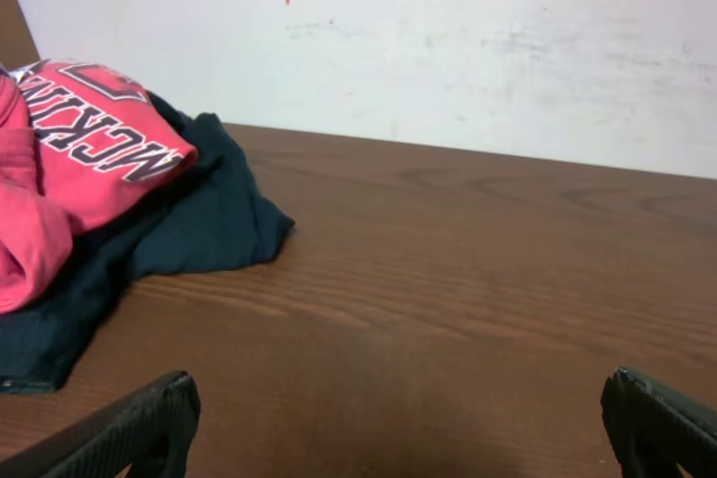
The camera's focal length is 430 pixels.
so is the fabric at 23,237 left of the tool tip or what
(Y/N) Y
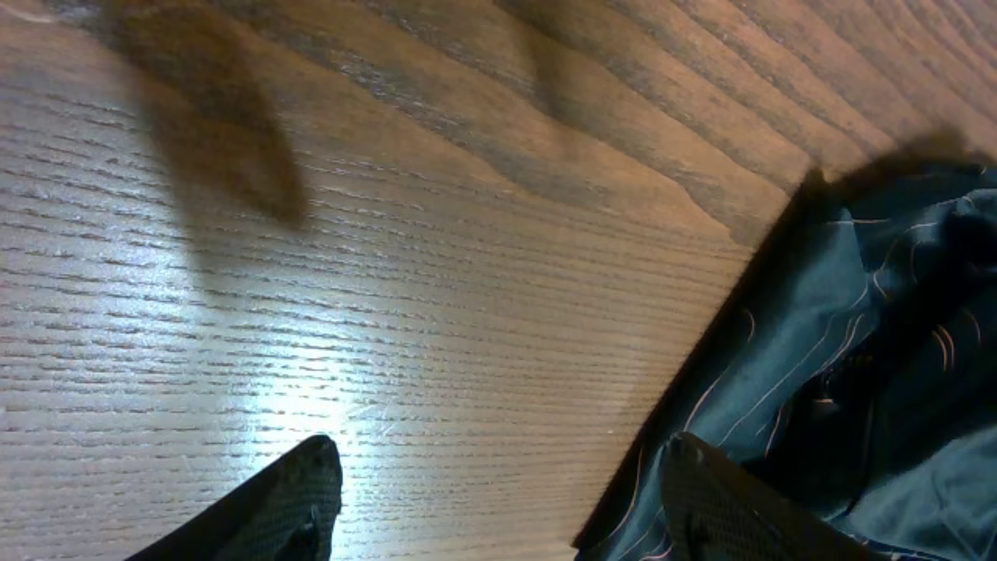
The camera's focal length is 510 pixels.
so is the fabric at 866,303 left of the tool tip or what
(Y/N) N
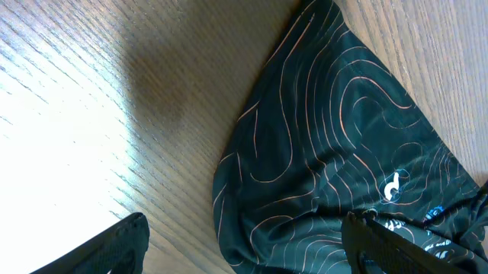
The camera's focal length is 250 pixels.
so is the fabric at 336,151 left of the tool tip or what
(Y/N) N
